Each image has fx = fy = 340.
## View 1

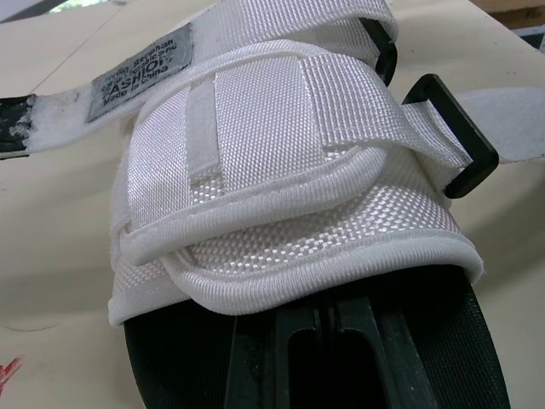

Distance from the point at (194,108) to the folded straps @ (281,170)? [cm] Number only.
3.0
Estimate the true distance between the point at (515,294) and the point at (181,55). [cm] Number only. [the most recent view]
11.4
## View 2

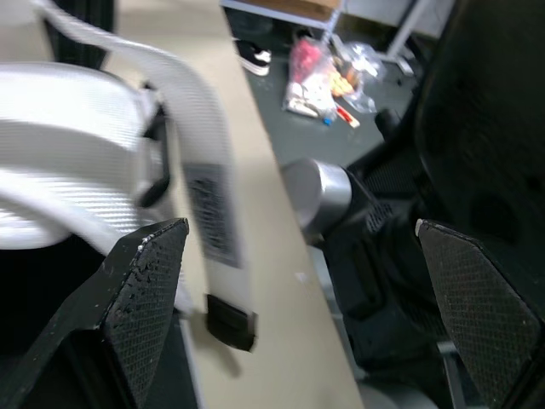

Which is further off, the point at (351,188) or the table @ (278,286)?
point at (351,188)
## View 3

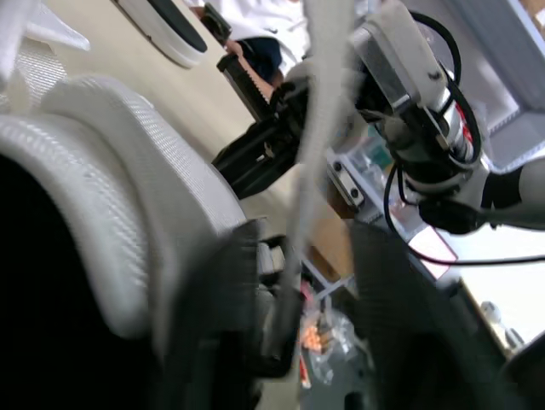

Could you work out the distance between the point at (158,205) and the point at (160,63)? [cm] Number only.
29.2
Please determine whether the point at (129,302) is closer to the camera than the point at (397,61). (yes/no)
yes
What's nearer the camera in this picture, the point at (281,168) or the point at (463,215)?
point at (281,168)
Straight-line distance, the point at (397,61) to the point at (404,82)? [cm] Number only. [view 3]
1.0
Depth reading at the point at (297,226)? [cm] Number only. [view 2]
18.2
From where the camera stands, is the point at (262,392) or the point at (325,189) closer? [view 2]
point at (262,392)
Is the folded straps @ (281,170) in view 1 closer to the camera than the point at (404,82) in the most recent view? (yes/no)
yes
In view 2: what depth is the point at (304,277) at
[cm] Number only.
16.5
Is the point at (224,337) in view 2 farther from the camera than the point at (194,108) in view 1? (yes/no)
yes
